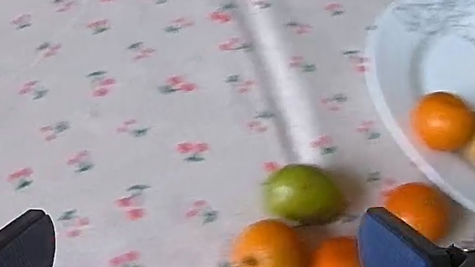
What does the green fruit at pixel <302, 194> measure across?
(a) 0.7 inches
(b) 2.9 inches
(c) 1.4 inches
c

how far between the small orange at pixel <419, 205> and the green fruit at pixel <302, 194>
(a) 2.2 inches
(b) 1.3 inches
a

